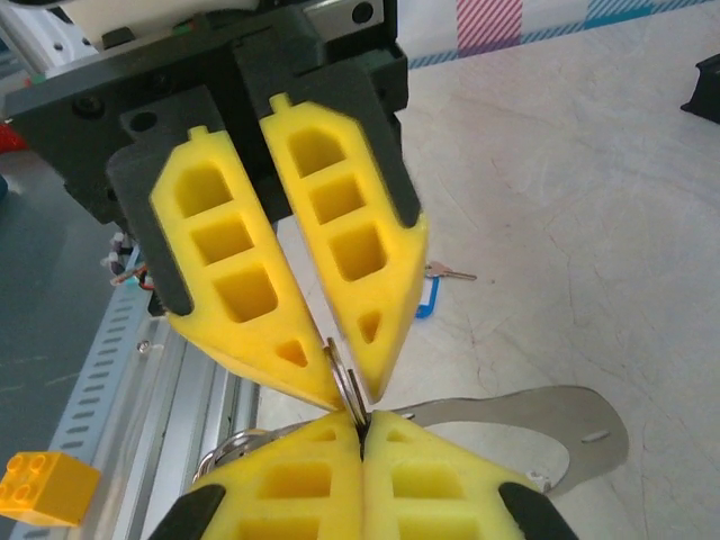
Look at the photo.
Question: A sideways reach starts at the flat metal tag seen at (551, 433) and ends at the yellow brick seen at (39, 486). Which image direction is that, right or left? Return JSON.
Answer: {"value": "left"}

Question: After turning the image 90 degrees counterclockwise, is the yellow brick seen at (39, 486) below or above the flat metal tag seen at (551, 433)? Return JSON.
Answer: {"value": "below"}

